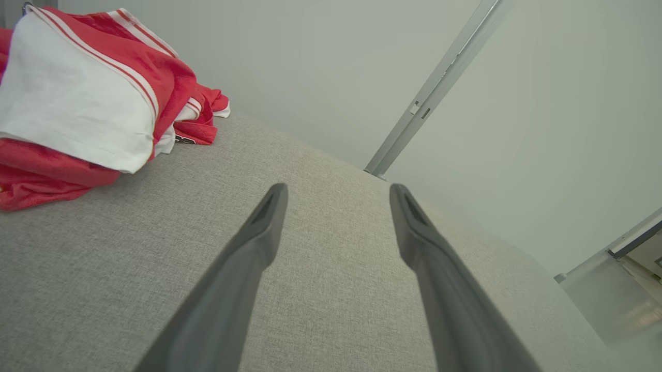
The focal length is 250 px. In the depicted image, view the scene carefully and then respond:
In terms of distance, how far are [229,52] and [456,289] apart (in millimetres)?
711

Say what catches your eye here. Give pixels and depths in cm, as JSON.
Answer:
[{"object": "garment", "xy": [88, 98], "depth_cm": 18.2}]

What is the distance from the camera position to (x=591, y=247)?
34.71 inches

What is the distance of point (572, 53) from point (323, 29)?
23.95 inches

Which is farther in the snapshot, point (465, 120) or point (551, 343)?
point (465, 120)

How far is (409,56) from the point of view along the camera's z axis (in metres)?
0.612

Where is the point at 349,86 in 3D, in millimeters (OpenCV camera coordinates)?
(53, -236, 655)

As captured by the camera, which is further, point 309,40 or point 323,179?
point 309,40

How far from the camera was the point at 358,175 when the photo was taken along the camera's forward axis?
46.0cm

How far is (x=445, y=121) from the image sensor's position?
0.691 m

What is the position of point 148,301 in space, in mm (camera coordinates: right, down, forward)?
(-125, 86, 170)

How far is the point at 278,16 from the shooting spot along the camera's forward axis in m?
0.576

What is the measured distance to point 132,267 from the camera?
0.587 ft

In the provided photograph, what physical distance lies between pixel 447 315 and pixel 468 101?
728 mm

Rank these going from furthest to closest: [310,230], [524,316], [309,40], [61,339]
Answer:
[309,40] → [524,316] → [310,230] → [61,339]

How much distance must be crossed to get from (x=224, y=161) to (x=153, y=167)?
7.5 centimetres

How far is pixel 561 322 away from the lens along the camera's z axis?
0.404m

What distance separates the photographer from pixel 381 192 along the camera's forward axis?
44.5 cm
